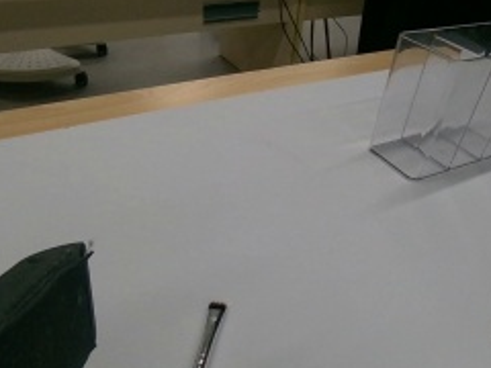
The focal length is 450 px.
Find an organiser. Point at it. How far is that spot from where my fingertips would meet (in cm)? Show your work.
Where the fingertips would meet: at (287, 262), depth ≈ 11.4 cm
Organiser: at (465, 78), depth ≈ 31.2 cm
Forward = object depth - fingertip depth = 31.2 - 11.4 = 19.8 cm
Right of the fingertips ≈ 14.2 cm
Down from the fingertips ≈ -11.7 cm
Distance = sqrt(forward^2 + right^2 + down^2) = sqrt(19.8^2 + 14.2^2 + (-11.7)^2) = 27.0 cm
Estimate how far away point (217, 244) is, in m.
0.293
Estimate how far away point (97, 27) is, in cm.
134.3
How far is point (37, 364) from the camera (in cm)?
7.1
